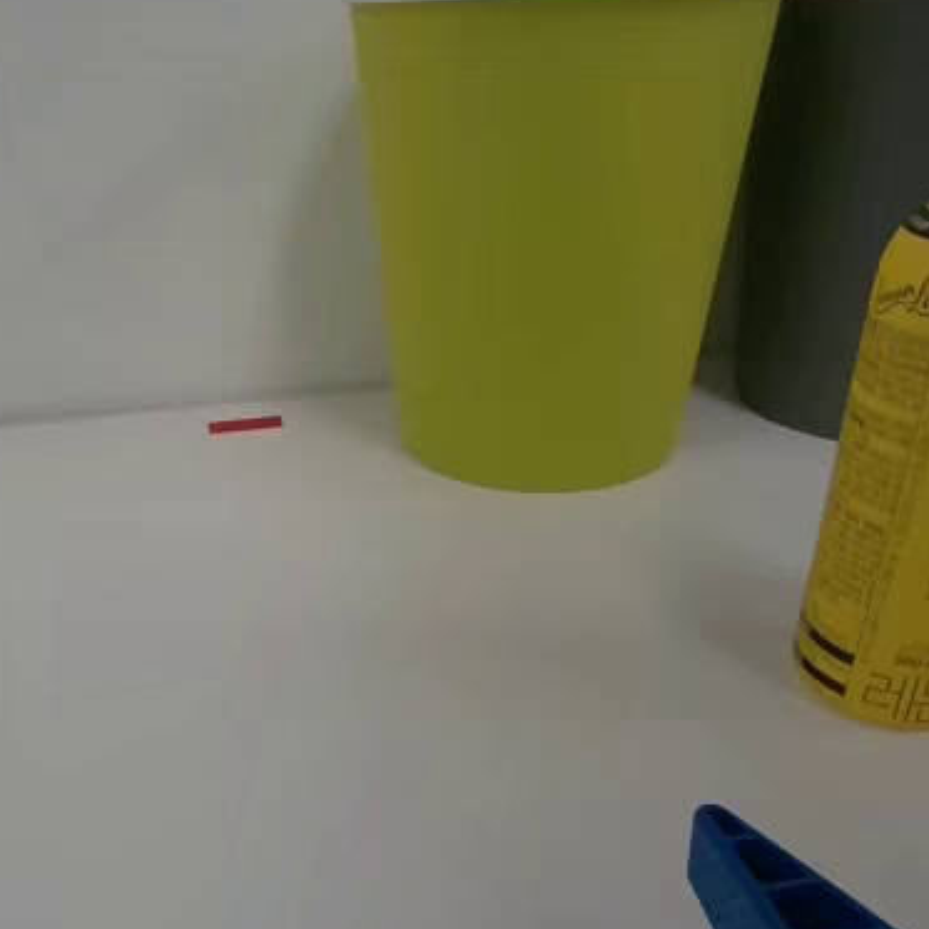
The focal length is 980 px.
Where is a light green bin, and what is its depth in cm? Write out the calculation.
Position in the image: (551, 225)
Endpoints: (382, 252), (723, 232)
Size in the image = √((723 − 382)² + (252 − 232)²) = 342 px
Physical size ≈ 16.3 cm
Depth = focal length × physical size / size in the image = 980 × 16.3 / 342 = 46.7 cm
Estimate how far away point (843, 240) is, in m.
0.491
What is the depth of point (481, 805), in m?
0.318
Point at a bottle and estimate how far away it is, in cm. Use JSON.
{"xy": [870, 613], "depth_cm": 32.3}
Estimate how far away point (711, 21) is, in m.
0.388
